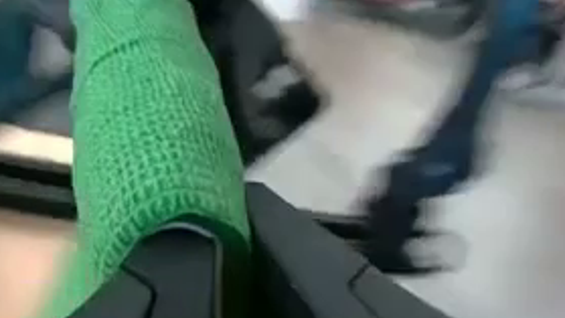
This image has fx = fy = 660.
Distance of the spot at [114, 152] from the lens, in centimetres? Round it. 10
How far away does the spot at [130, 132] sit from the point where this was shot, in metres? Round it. 0.10
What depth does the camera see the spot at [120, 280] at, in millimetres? 70
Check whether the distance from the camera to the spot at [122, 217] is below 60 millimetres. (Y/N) N
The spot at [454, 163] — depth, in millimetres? 675
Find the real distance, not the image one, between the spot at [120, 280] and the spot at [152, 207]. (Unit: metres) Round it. 0.02
